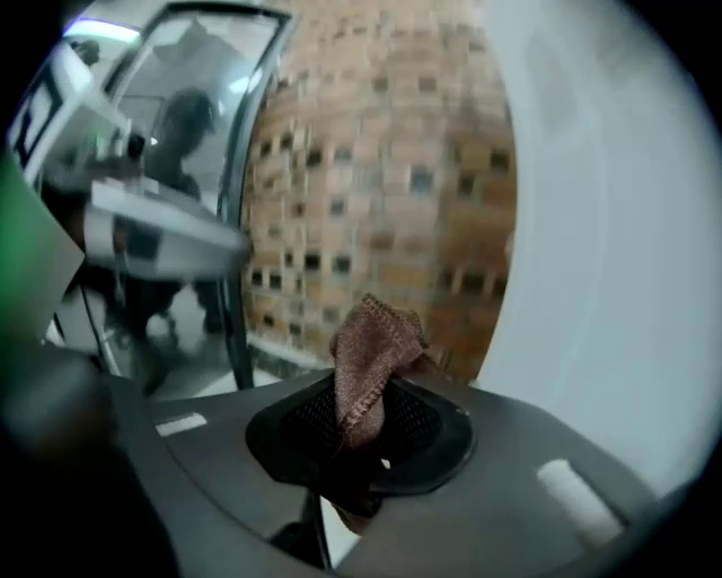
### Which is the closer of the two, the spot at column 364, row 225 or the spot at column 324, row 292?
spot at column 364, row 225

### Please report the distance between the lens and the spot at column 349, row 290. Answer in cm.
37.4

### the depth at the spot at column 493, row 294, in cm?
29.4

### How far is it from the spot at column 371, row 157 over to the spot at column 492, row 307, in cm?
39.6

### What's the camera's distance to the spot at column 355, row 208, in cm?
33.6

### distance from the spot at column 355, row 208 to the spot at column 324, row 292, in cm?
20.2

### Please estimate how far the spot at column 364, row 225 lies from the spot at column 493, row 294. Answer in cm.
29.7

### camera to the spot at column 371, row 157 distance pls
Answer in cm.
30.4

